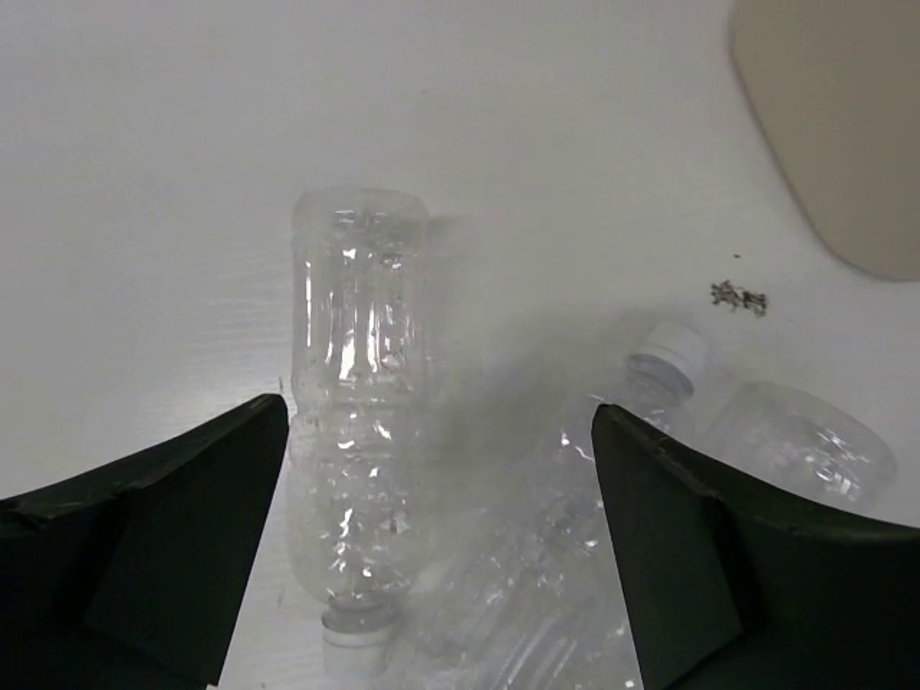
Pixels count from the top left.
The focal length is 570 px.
1. Determine the left-right offset of the white cap at x=672, y=344 from the fingertips. Report lengths in m. Answer in JSON. Count right as positive.
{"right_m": 0.112}
2. How much does the wrist need to advance for the fingertips to be even with the white cap at x=672, y=344? Report lengths in m. Answer in JSON.
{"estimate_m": 0.102}
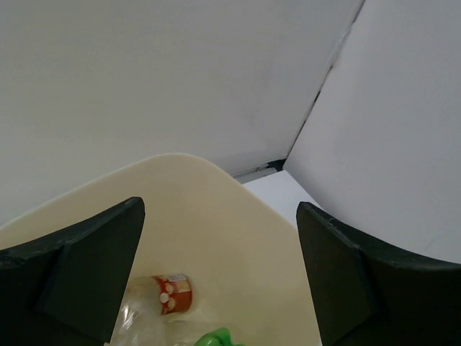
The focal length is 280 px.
3. Determine the left-right offset of the bin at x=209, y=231 from the fingertips. Report lengths in m. Answer in JSON. Positive means right.
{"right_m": -0.018}
4. How much does the wrist need to advance for the fingertips to be even with the red label? Report lengths in m. Answer in JSON.
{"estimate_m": 0.026}
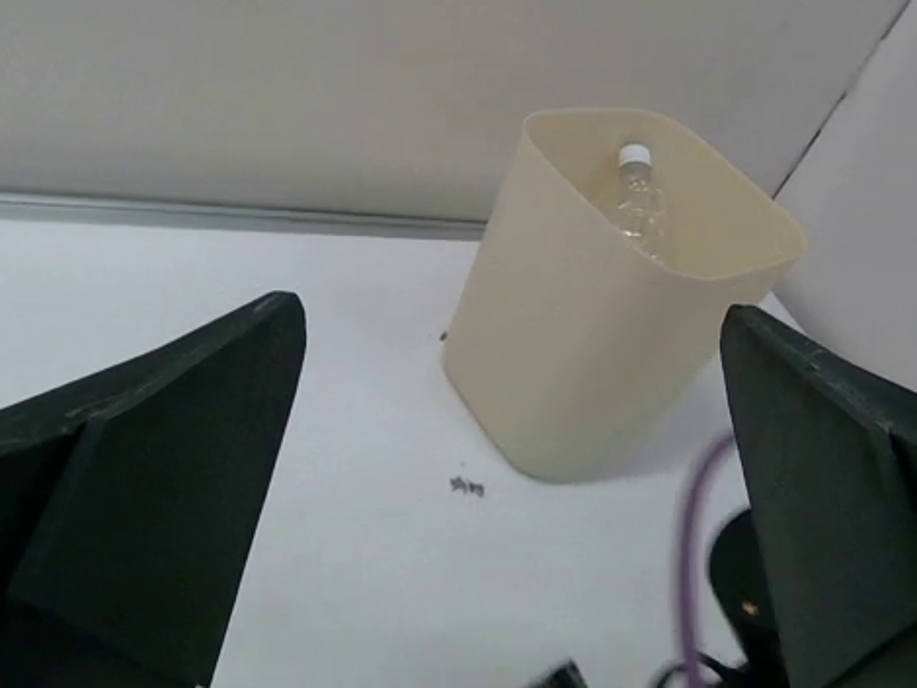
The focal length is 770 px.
5. Determine the left-right offset of the bin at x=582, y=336 from the fingertips. Report lengths in m. Answer in JSON. Positive means right.
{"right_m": 0.035}
6. How much does the wrist need to advance for the fingertips to be even with the bin? Report lengths in m. Answer in JSON.
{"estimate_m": 0.214}
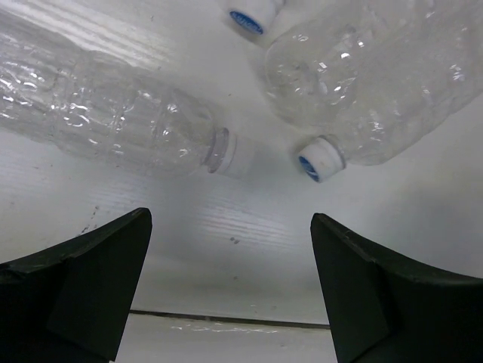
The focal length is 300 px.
7. Determine the left-right offset of the white cap at x=321, y=159 from the fingertips. Report lengths in m. Answer in JSON. Count right as positive.
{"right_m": 0.072}
8. How much does the wrist need to advance for the fingertips to be even with the white cap at x=321, y=159? Report lengths in m. Answer in JSON.
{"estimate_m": 0.093}
